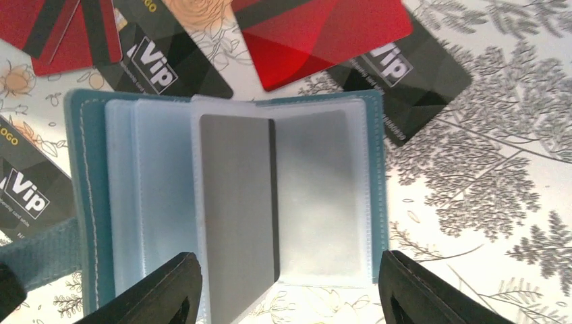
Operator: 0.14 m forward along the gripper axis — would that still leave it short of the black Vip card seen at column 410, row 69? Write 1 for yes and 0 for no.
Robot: 0
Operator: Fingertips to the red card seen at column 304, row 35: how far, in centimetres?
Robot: 12.1 cm
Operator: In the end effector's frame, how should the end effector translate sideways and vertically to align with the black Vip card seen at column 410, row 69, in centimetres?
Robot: 6.2 cm to the right / 5.1 cm up
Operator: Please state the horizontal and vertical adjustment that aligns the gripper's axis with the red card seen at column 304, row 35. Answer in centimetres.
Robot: 0.5 cm to the right / 6.8 cm up
